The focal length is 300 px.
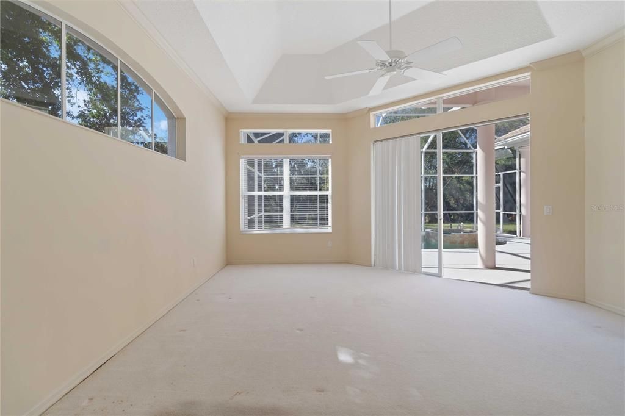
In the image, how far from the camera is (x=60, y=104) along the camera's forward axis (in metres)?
2.00

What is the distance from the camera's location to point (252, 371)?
2.09 metres

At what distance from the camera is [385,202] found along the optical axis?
5.34 m

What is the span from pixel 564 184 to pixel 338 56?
11.3 feet

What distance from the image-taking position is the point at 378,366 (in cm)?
213

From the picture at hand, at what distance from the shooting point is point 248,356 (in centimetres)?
229

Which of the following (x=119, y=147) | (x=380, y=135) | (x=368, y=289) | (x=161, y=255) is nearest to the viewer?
(x=119, y=147)

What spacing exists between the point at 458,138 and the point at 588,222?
596 centimetres

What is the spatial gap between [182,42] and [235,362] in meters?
3.12

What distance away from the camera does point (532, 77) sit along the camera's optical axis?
382cm

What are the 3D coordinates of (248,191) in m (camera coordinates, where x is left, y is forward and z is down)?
(1.26, 5.90, -0.32)

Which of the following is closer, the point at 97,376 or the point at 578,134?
the point at 97,376

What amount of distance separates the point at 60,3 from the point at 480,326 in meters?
4.18

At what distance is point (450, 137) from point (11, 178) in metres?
9.51

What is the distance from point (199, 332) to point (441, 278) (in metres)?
3.67

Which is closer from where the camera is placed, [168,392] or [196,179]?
[168,392]

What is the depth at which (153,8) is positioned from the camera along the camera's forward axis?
2.59 m

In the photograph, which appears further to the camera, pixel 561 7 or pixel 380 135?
pixel 380 135

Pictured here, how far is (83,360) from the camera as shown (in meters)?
2.04

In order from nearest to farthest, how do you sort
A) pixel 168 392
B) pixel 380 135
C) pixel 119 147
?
pixel 168 392, pixel 119 147, pixel 380 135

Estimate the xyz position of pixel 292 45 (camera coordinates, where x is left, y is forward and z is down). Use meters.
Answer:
(0.30, 4.34, -2.36)

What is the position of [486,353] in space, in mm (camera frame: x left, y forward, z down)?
(-1344, 2311, 1127)

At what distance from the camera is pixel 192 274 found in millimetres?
4059
